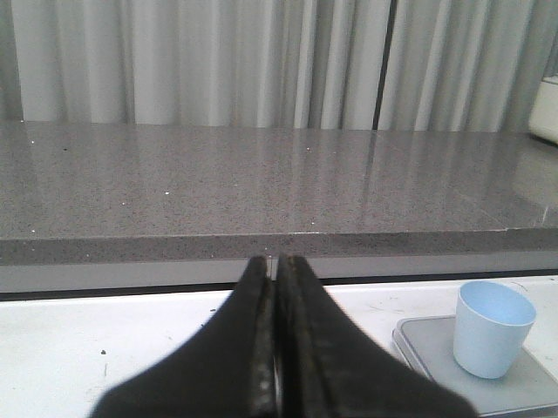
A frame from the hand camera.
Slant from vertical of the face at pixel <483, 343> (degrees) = 8
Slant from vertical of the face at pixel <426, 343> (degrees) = 89
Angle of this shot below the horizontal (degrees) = 25
